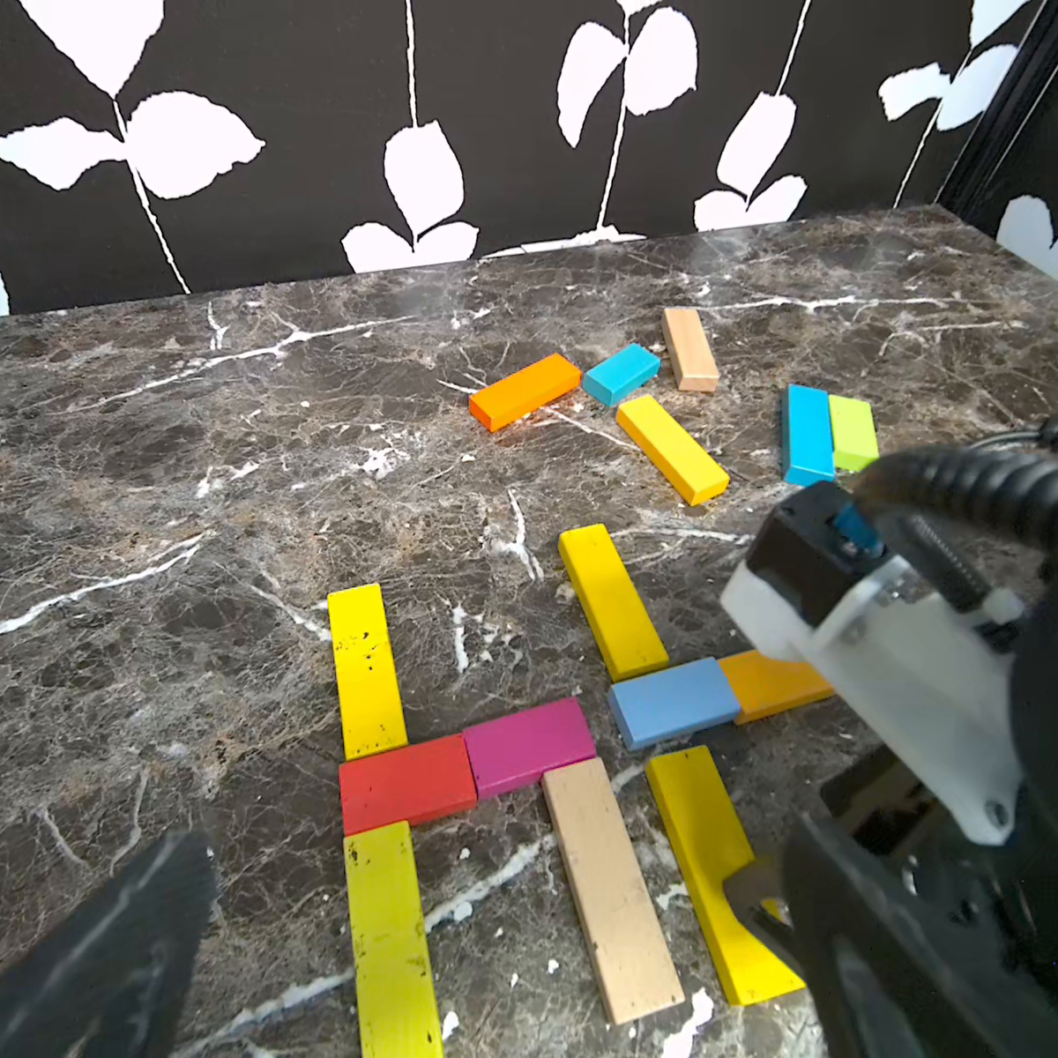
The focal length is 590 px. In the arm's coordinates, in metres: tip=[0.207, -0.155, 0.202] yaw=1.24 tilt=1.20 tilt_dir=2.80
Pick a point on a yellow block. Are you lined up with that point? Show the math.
Yellow block: pixel (705, 831)
Going straight down, the gripper lands at: (468, 987)
Offset right in the picture ≈ 0.104 m
Offset up in the picture ≈ 0.052 m
Picture right, in the arm's axes = (cos(yaw), sin(yaw)) = (cos(1.24), sin(1.24)) = (0.325, 0.946)
Picture up, in the arm's axes = (-sin(yaw), cos(yaw)) = (-0.946, 0.325)
Move = offset right × picture right + offset up × picture up = 0.104 × (0.325, 0.946) + 0.052 × (-0.946, 0.325) = (-0.015, 0.115) m
Goal = tip + move = (0.207, -0.155) + (-0.015, 0.115) = (0.192, -0.040) m
Distance to move = √((-0.015)² + 0.115²) = 0.116 m
Lined up (within 0.02 m)? 0.116 ≥ 0.02, so no
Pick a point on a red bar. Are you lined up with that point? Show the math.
Red bar: pixel (411, 784)
Going straight down, the gripper lands at: (468, 987)
Offset right in the picture ≈ -0.028 m
Offset up in the picture ≈ 0.069 m
Picture right, in the arm's axes = (cos(yaw), sin(yaw)) = (cos(1.24), sin(1.24)) = (0.325, 0.946)
Picture up, in the arm's axes = (-sin(yaw), cos(yaw)) = (-0.946, 0.325)
Move = offset right × picture right + offset up × picture up = -0.028 × (0.325, 0.946) + 0.069 × (-0.946, 0.325) = (-0.074, -0.004) m
Goal = tip + move = (0.207, -0.155) + (-0.074, -0.004) = (0.133, -0.159) m
Distance to move = √((-0.074)² + (-0.004)²) = 0.074 m
Lined up (within 0.02 m)? 0.074 ≥ 0.02, so no
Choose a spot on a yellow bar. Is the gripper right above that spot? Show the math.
Yellow bar: pixel (370, 703)
Going straight down, the gripper lands at: (468, 987)
Offset right in the picture ≈ -0.051 m
Offset up in the picture ≈ 0.105 m
Picture right, in the arm's axes = (cos(yaw), sin(yaw)) = (cos(1.24), sin(1.24)) = (0.325, 0.946)
Picture up, in the arm's axes = (-sin(yaw), cos(yaw)) = (-0.946, 0.325)
Move = offset right × picture right + offset up × picture up = -0.051 × (0.325, 0.946) + 0.105 × (-0.946, 0.325) = (-0.116, -0.014) m
Goal = tip + move = (0.207, -0.155) + (-0.116, -0.014) = (0.091, -0.169) m
Distance to move = √((-0.116)² + (-0.014)²) = 0.117 m
Lined up (within 0.02 m)? 0.117 ≥ 0.02, so no
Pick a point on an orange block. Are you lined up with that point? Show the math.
Orange block: pixel (505, 402)
Going straight down, the gripper lands at: (468, 987)
Offset right in the picture ≈ 0.021 m
Offset up in the picture ≈ 0.327 m
Picture right, in the arm's axes = (cos(yaw), sin(yaw)) = (cos(1.24), sin(1.24)) = (0.325, 0.946)
Picture up, in the arm's axes = (-sin(yaw), cos(yaw)) = (-0.946, 0.325)
Move = offset right × picture right + offset up × picture up = 0.021 × (0.325, 0.946) + 0.327 × (-0.946, 0.325) = (-0.303, 0.126) m
Goal = tip + move = (0.207, -0.155) + (-0.303, 0.126) = (-0.096, -0.029) m
Distance to move = √((-0.303)² + 0.126²) = 0.328 m
Lined up (within 0.02 m)? 0.328 ≥ 0.02, so no
